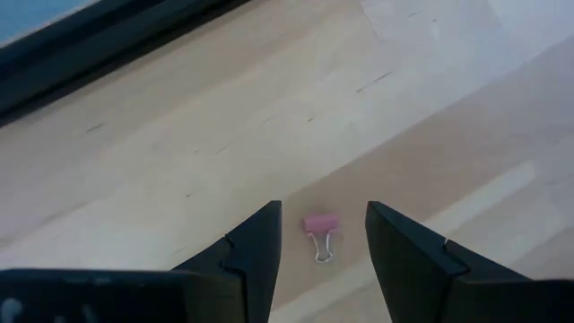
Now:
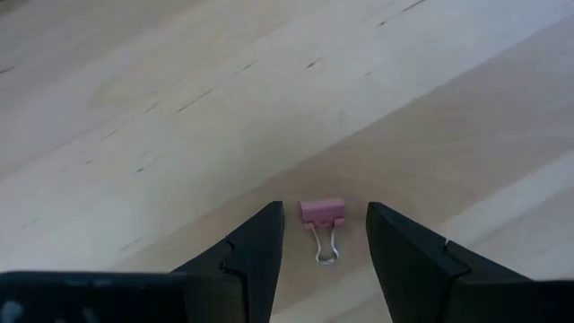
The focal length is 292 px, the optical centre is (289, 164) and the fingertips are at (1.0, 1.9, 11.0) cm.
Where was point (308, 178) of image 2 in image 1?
[310, 200]
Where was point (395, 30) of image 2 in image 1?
[369, 95]
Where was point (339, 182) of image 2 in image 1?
[334, 202]
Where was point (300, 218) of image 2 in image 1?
[303, 229]
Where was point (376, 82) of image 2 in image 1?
[359, 128]
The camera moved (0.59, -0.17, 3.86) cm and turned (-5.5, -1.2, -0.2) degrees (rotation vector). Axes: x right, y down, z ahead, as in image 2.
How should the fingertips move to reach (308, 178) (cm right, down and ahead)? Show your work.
Same point in image 1: (310, 200)
Lens distortion: small
Without the rotation = (310, 200) rotated by (5.5, 1.2, 0.2) degrees = (316, 172)
Disparity in x = 316 − 308 = 8 px, too small to triangulate
Depth ≈ 9.9 cm
Right of the camera = (x − centre x) × depth / focal length = (308 − 289) × 9.9 / 292 = 0.6 cm
Down from the camera = (y − centre y) × depth / focal length = (178 − 164) × 9.9 / 292 = 0.5 cm
From the fingertips = (right, down, depth) − fingertips = (0.6, 0.5, 9.9) − (1.0, 1.9, 11.0) = (-0.4, -1.4, -1.1) cm
Between the fingers? maybe
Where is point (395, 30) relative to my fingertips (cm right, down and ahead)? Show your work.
Same point in image 1: (369, 95)
Lens distortion: small
Without the rotation = (369, 95) rotated by (5.5, 1.2, 0.2) degrees = (378, 64)
Disparity in y = 64 − 30 = 34 px
Pixels from centre = 64 − 164 = -100 px
Depth = (focal length × move down − pixels from centre × move ahead) / disparity = (292 × (-0.17) − (-100) × 3.86) / 34 = (-49.64 − (-386)) / 34 = 336.36 / 34 = 9.9 cm
Right of the camera = (x − centre x) × depth / focal length = (395 − 289) × 9.9 / 292 = 3.6 cm
Down from the camera = (y − centre y) × depth / focal length = (30 − 164) × 9.9 / 292 = -4.5 cm
From the fingertips = (right, down, depth) − fingertips = (3.6, -4.5, 9.9) − (1.0, 1.9, 11.0) = (2.6, -6.4, -1.1) cm
Between the fingers? no
